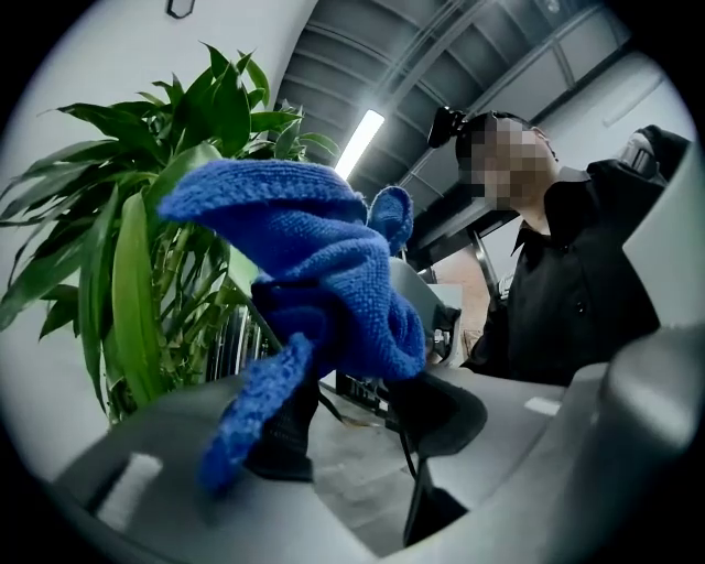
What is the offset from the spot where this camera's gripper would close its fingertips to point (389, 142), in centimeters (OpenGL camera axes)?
(45.4, 170.5, -152.6)

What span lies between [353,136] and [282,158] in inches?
64.42

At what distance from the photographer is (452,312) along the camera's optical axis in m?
0.142

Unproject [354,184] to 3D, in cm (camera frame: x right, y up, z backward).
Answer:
(4.7, 138.5, -221.5)

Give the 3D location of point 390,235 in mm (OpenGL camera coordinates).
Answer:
(22, 25, -91)

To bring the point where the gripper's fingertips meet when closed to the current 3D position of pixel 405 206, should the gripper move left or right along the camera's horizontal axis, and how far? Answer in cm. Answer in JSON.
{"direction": "right", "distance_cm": 2.4}

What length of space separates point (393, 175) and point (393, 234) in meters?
2.484

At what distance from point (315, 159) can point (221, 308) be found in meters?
2.297

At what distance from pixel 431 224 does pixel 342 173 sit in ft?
5.025

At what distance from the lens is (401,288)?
0.301ft

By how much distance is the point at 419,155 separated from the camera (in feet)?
5.732

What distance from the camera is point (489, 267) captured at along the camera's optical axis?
1590mm

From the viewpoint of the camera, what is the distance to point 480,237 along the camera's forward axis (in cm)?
179.8

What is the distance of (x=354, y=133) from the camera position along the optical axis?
1.357 meters

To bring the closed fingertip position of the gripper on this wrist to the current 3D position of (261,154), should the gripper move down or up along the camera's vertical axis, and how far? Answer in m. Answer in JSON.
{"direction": "up", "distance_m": 0.309}

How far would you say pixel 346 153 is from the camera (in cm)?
155.6

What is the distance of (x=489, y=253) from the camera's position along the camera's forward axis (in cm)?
167.4

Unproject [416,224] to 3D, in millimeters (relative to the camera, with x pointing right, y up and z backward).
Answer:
(1053, 891, -2476)

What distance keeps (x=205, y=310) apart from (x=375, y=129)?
194.2 centimetres

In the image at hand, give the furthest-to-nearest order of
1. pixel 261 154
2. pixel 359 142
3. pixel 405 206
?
pixel 359 142, pixel 261 154, pixel 405 206

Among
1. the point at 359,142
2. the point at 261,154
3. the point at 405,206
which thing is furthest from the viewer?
the point at 359,142

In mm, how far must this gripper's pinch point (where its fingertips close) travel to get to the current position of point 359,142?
1995

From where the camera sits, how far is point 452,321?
0.146 m

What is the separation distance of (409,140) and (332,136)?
3.017ft

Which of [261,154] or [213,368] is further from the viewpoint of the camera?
[213,368]
